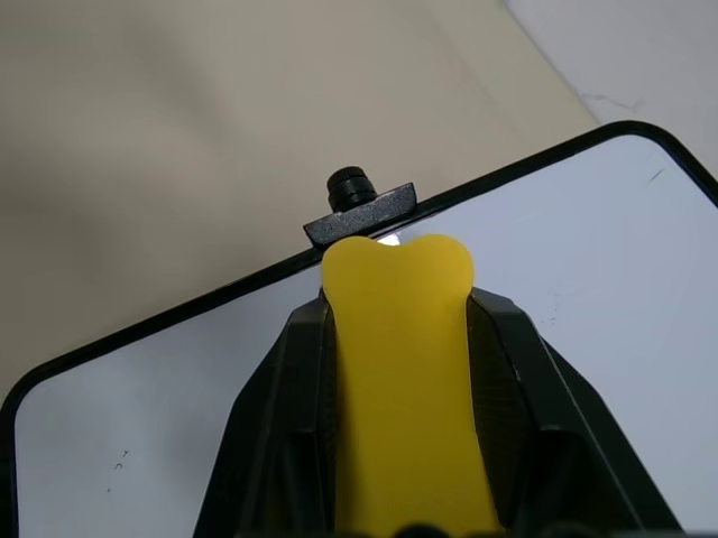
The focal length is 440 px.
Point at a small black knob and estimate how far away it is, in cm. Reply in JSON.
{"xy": [351, 185], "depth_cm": 12.0}
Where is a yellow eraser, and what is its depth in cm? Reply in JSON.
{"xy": [403, 370], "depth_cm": 8.9}
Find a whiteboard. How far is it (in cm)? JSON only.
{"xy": [627, 290], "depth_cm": 11.0}
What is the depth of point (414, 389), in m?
0.087
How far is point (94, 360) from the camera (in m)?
0.115
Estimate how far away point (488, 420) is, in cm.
7.7
